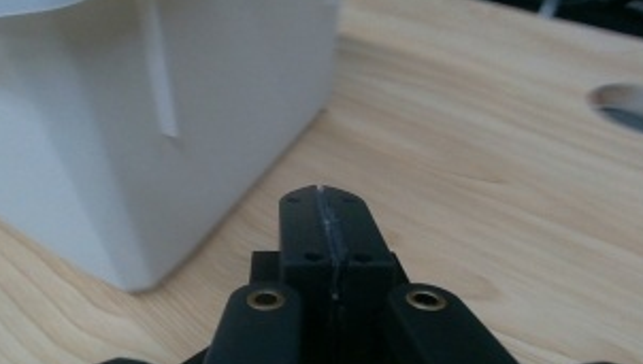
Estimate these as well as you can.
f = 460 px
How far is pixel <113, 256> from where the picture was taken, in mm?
The camera is 148 millimetres from pixel <113, 256>.
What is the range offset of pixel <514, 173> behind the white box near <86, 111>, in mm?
Around 123 millimetres, I think.
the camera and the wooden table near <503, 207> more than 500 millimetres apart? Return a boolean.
False
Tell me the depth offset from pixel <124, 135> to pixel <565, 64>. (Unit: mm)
About 187 millimetres further away.
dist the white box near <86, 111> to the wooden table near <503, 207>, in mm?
177 millimetres or so.
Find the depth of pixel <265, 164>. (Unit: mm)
Close to 211 millimetres.
